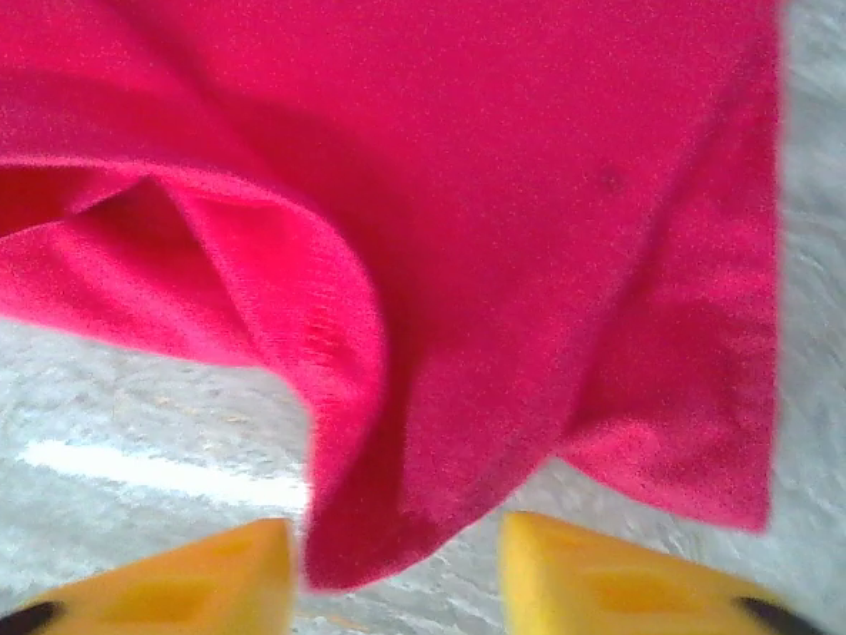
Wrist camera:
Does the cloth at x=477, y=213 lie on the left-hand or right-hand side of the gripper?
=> right
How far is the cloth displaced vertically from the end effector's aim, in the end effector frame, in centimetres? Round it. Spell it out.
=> four centimetres up
